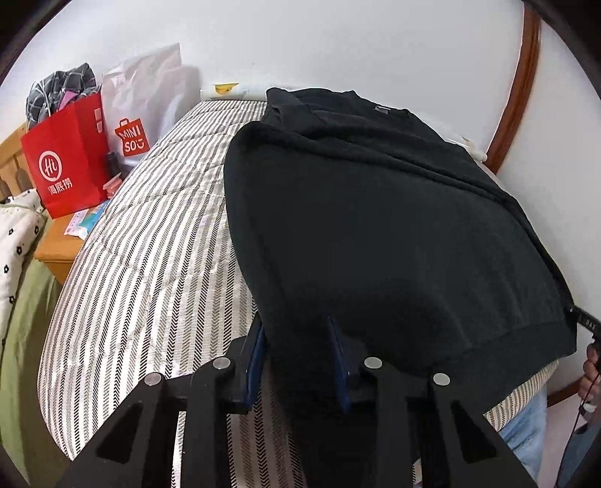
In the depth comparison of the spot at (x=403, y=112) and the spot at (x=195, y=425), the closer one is the spot at (x=195, y=425).
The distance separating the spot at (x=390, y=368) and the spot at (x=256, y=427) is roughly 6.9 cm.
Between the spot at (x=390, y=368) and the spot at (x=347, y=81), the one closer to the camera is the spot at (x=390, y=368).
